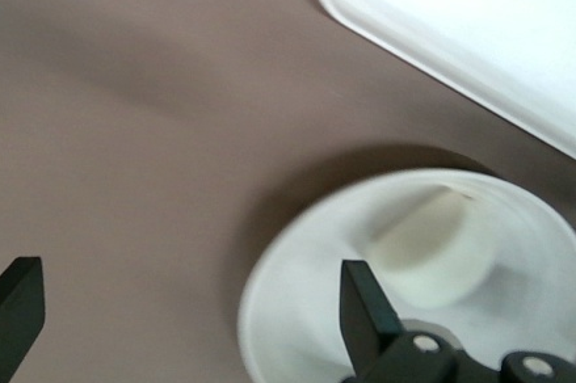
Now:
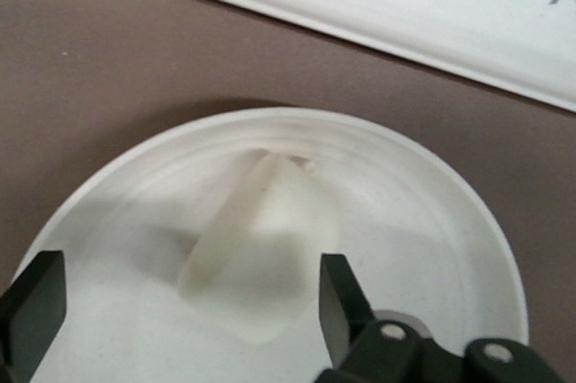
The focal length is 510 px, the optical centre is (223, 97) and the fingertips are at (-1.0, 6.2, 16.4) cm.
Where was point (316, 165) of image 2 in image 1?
[477, 203]
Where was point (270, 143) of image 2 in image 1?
[454, 184]
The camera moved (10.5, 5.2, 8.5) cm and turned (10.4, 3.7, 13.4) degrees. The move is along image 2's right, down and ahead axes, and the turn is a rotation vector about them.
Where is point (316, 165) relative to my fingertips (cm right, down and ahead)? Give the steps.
In image 1: (477, 203)
Lens distortion: small
Corrected for the turn = (477, 203) rotated by (-10.4, -3.7, -13.4) degrees = (476, 238)
Disparity in x = 476 − 316 = 160 px
Pixels from centre = 476 − 223 = 253 px
Depth = (focal length × move right − pixels from centre × move ahead) / disparity = (510 × 10.5 − 253 × 8.5) / 160 = (5355 − 2150.5) / 160 = 3204.5 / 160 = 20.0 cm
Right of the camera = (x − centre x) × depth / focal length = (316 − 223) × 20.0 / 510 = 3.6 cm
Down from the camera = (y − centre y) × depth / focal length = (165 − 97) × 20.0 / 510 = 2.7 cm
From the fingertips = (right, down, depth) − fingertips = (3.6, 2.7, 20.0) − (-1.0, 6.2, 16.4) = (4.6, -3.5, 3.6) cm
Would the fingertips close on that exact spot? no
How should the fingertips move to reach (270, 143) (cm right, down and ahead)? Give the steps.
In image 1: (454, 184)
Lens distortion: small
Corrected for the turn = (454, 184) rotated by (-10.4, -3.7, -13.4) degrees = (448, 225)
Disparity in x = 448 − 270 = 178 px
Pixels from centre = 448 − 223 = 225 px
Depth = (focal length × move right − pixels from centre × move ahead) / disparity = (510 × 10.5 − 225 × 8.5) / 178 = (5355 − 1912.5) / 178 = 3442.5 / 178 = 19.3 cm
Right of the camera = (x − centre x) × depth / focal length = (270 − 223) × 19.3 / 510 = 1.8 cm
Down from the camera = (y − centre y) × depth / focal length = (143 − 97) × 19.3 / 510 = 1.7 cm
From the fingertips = (right, down, depth) − fingertips = (1.8, 1.7, 19.3) − (-1.0, 6.2, 16.4) = (2.8, -4.5, 2.9) cm
Would the fingertips close on that exact spot? no
